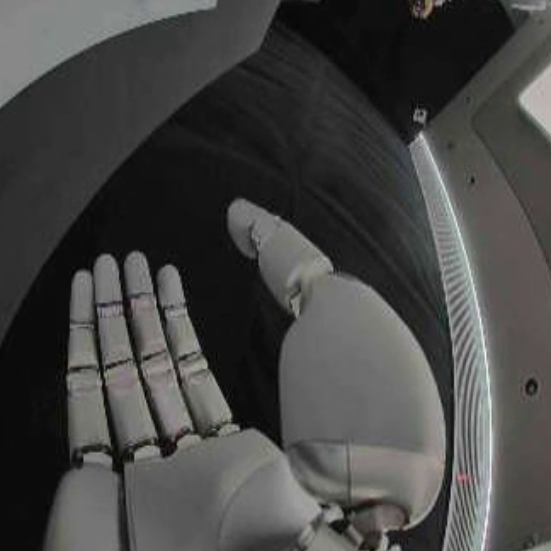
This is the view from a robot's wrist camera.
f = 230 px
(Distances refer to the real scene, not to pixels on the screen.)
What distance separates pixel x=352, y=232 from pixel x=218, y=43? No need to be exact. -> 776 mm
Does pixel x=325, y=196 appear deeper in the image than pixel x=218, y=43? -> Yes
Tell me the distance from the camera to pixel x=334, y=126. No need to be exact. -> 1321 mm
Of pixel x=206, y=147 and pixel x=352, y=232, which has the smaller depth? -> Pixel x=206, y=147
